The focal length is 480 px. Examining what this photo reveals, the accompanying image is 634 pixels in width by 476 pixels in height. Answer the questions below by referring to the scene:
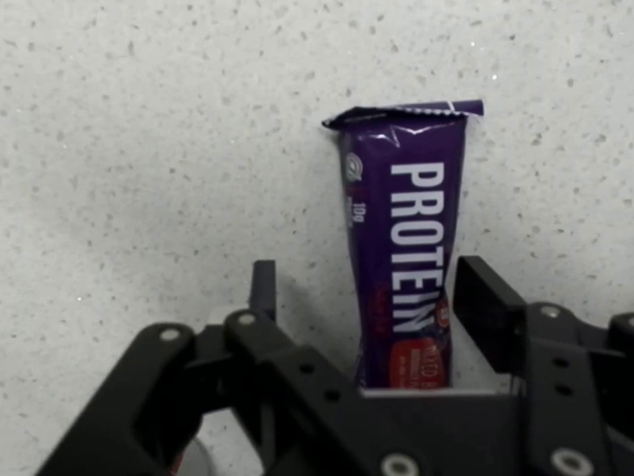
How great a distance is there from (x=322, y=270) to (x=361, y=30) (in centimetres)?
8.6

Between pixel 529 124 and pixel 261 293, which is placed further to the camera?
pixel 529 124

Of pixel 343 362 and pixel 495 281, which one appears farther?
pixel 343 362

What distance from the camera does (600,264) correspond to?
184 mm

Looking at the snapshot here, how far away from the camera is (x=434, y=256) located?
162 mm

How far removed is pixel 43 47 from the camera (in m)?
0.162

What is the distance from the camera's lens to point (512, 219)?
179mm

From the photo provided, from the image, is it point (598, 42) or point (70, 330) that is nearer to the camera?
point (598, 42)

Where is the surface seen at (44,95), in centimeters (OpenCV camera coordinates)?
(-9.9, -5.2, 16.7)

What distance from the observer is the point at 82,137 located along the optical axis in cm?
17.2

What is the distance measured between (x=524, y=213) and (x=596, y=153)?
30mm

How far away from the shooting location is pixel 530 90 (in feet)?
0.542

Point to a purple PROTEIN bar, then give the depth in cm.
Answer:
(409, 218), 15.9 cm

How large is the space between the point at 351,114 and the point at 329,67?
0.020 metres

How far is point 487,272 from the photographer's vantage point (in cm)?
15.5

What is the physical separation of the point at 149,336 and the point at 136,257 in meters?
0.081

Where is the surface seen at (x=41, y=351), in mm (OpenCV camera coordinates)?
(-119, 49, 201)

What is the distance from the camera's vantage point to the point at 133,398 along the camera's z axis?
9.1cm
